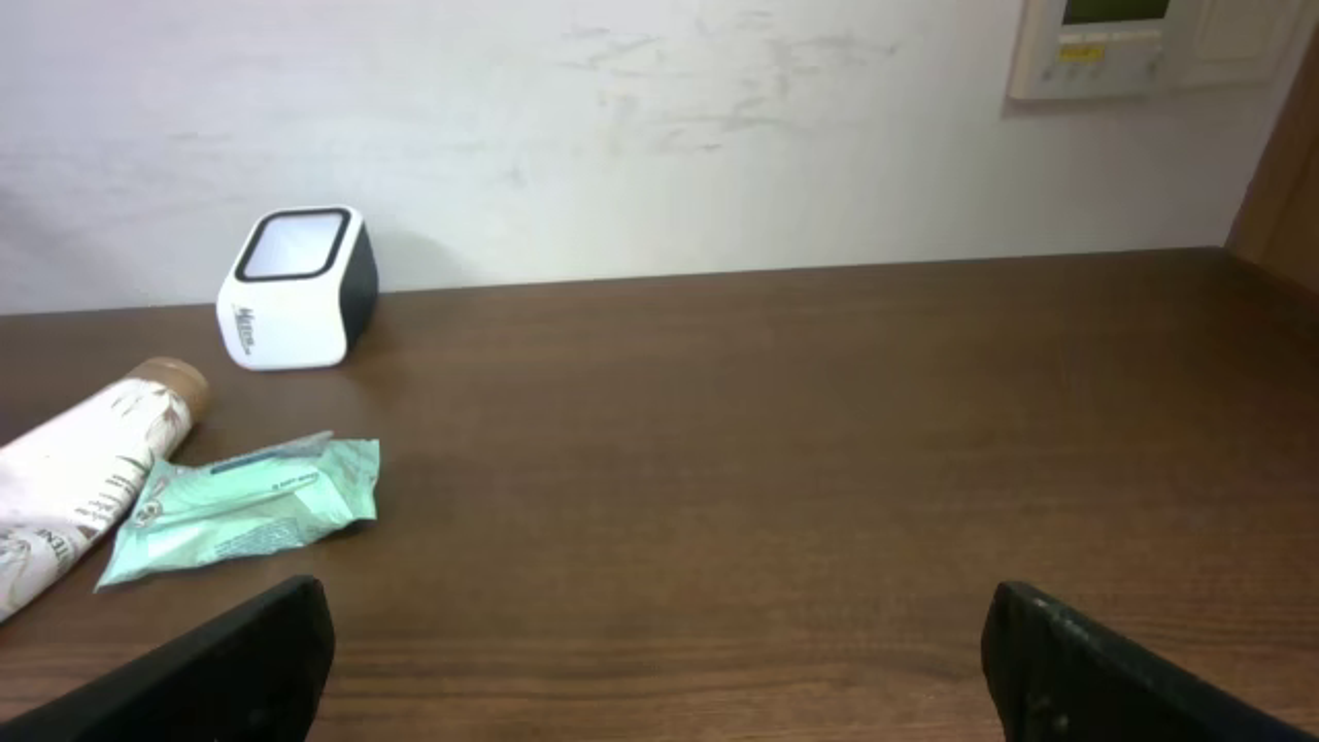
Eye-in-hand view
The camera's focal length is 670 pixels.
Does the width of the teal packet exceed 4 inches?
nope
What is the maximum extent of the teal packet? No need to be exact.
5 inches
